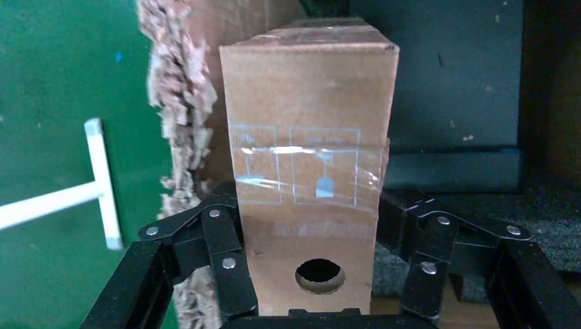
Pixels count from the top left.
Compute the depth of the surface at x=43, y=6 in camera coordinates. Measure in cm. Roughly 37.5cm
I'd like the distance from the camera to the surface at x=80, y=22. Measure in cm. Roughly 37.0cm
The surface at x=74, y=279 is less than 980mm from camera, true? Yes
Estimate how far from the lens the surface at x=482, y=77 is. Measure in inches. Roughly 10.8in
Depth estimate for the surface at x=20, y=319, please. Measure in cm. Roughly 56.7cm
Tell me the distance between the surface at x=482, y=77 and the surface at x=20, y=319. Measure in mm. Roughly 801mm
